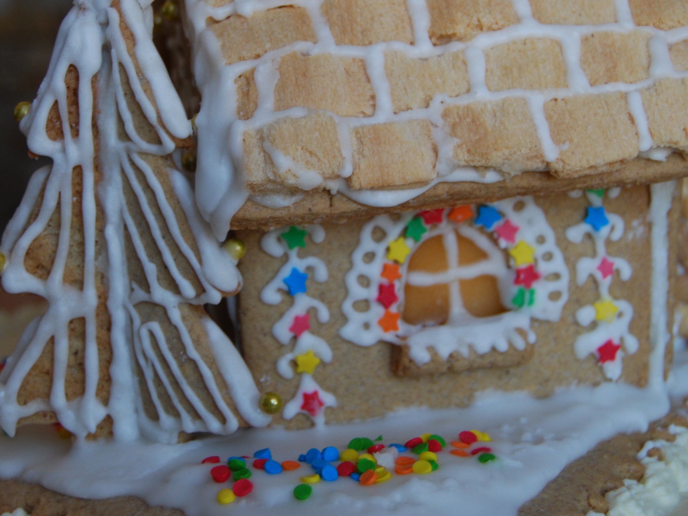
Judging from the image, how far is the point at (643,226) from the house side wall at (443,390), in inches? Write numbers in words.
three inches

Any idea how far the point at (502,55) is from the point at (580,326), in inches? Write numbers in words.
four inches

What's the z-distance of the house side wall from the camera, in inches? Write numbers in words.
sixteen inches

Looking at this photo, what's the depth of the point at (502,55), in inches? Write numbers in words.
fifteen inches

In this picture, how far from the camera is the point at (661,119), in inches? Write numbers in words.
fifteen inches

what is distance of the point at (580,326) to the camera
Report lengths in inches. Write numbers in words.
seventeen inches

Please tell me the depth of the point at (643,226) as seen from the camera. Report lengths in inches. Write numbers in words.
seventeen inches

